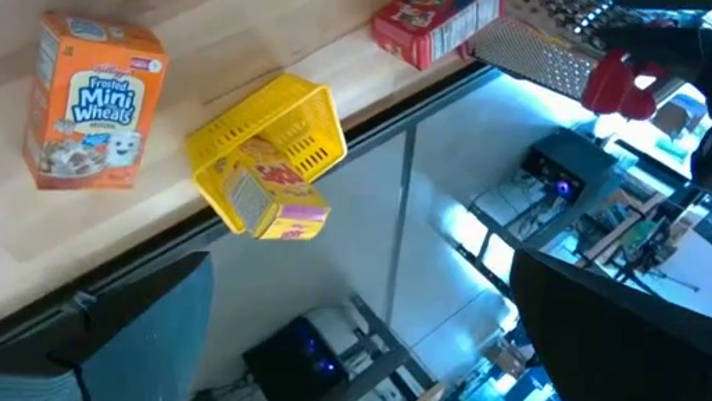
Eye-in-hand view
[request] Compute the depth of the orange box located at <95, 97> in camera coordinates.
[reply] 0.30 m
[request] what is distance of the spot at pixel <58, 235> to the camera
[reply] 0.40 m
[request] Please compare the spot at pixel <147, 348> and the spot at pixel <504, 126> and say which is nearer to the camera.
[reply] the spot at pixel <147, 348>
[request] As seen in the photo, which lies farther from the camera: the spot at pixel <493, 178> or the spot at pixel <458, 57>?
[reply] the spot at pixel <493, 178>
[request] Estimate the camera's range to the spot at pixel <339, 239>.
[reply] 2.61 m
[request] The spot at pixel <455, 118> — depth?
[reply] 2.58 m
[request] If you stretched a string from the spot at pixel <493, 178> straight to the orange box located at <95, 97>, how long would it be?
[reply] 3.47 m
